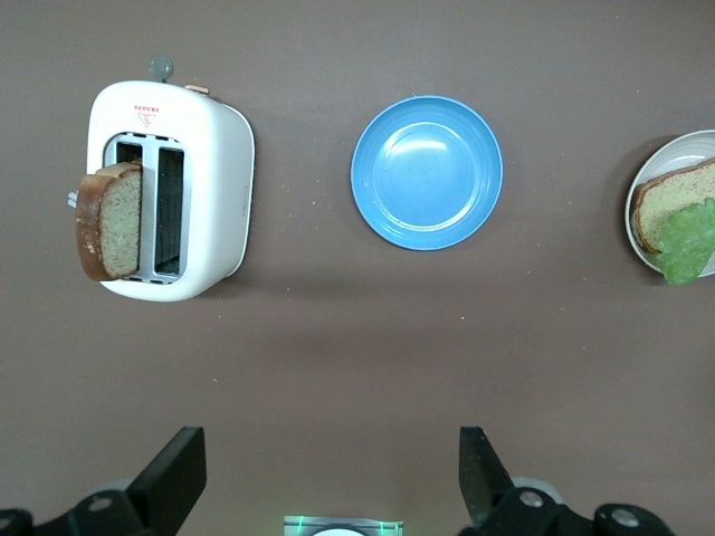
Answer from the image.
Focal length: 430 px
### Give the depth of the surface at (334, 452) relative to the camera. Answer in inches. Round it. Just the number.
27

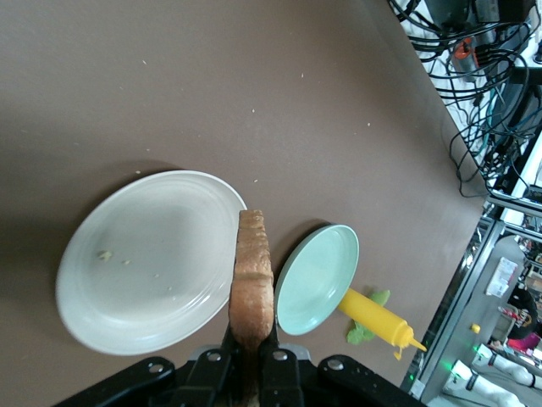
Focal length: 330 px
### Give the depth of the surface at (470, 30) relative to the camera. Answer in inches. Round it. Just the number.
21

